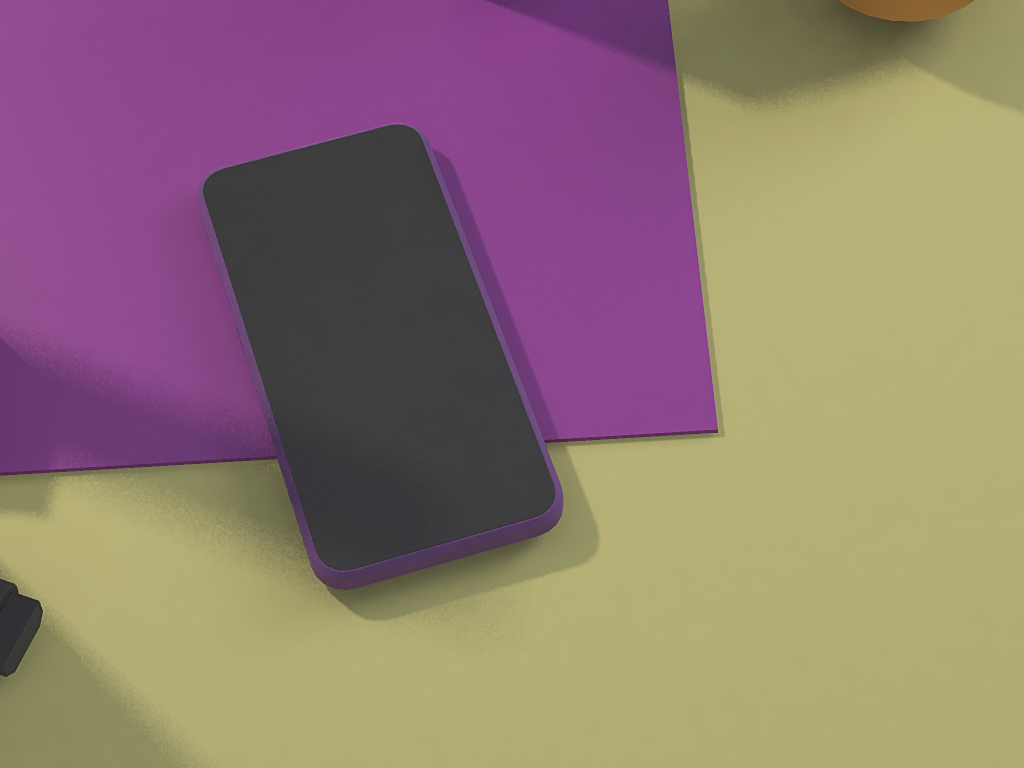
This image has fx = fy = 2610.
Find the depth of the spot at pixel (128, 15).
Answer:
78.4 cm or so.
Let me know the depth of the spot at pixel (444, 706).
Answer:
It's 65.5 cm away.
Check whether the distance from the camera to the phone at pixel (377, 357) exceeds 29 cm.
Answer:
yes
Report the depth value at the spot at pixel (329, 136).
Answer:
Its depth is about 75.6 cm.
